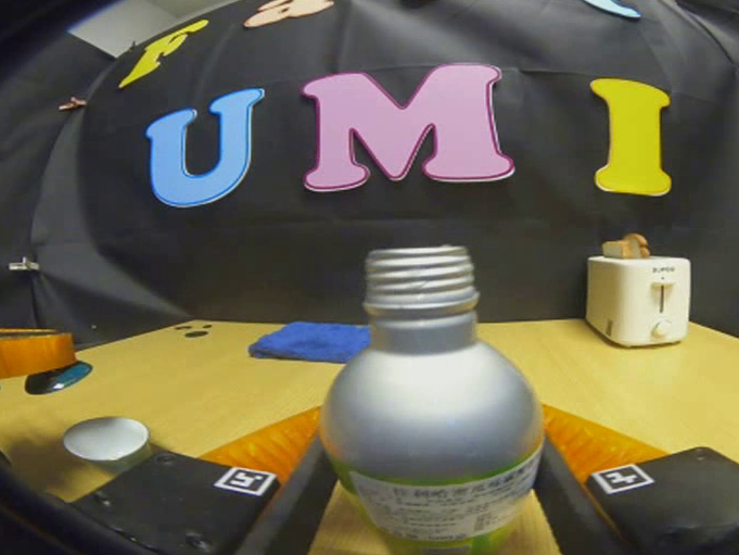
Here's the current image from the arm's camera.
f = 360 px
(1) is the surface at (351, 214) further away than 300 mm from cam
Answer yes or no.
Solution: yes
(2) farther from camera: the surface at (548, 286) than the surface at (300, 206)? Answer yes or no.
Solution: no
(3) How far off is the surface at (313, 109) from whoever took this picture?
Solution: 635 mm
